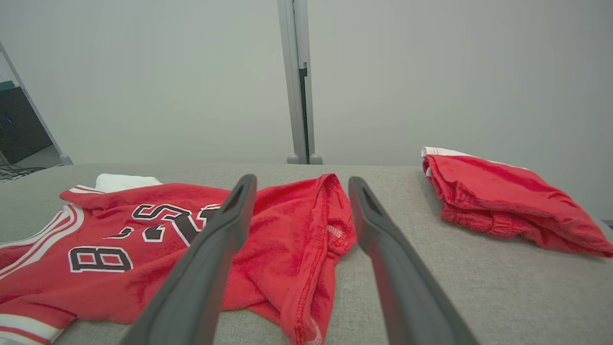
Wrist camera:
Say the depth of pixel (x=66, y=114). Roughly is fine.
about 80 cm
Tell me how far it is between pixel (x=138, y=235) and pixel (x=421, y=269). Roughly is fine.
about 25 cm
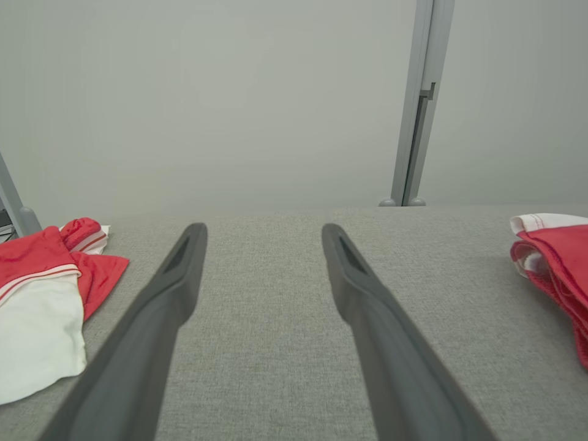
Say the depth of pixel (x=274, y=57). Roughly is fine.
about 58 cm
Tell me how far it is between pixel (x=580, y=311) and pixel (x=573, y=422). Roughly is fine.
about 7 cm
